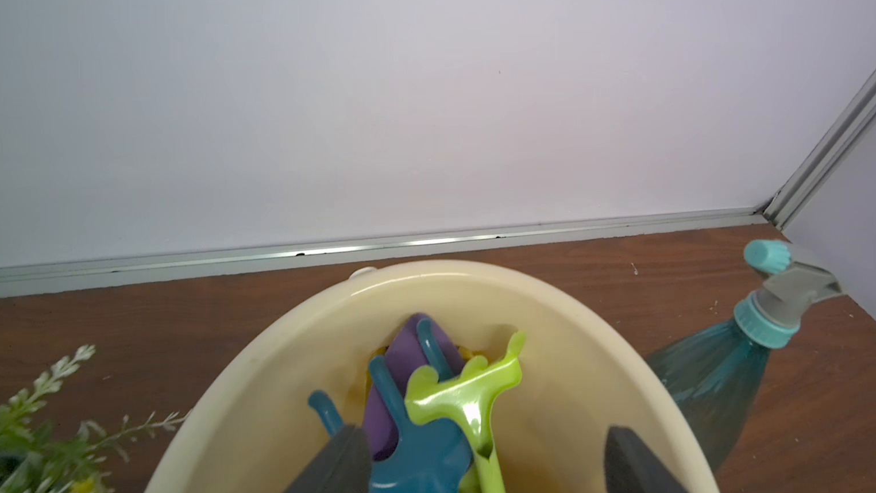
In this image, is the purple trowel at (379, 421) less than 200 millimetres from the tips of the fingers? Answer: yes
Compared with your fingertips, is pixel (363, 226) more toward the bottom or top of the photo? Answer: top
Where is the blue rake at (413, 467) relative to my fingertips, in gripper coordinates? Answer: 34 millimetres left, 109 millimetres down, 58 millimetres forward
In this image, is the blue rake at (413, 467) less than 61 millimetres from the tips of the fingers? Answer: no
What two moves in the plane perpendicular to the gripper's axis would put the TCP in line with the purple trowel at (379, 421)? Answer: 55 millimetres left, 101 millimetres down
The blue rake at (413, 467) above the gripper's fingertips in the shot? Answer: no
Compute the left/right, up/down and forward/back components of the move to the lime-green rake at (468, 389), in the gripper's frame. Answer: 7 millimetres left, 82 millimetres down, 79 millimetres forward
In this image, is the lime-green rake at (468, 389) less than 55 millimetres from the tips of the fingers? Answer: no
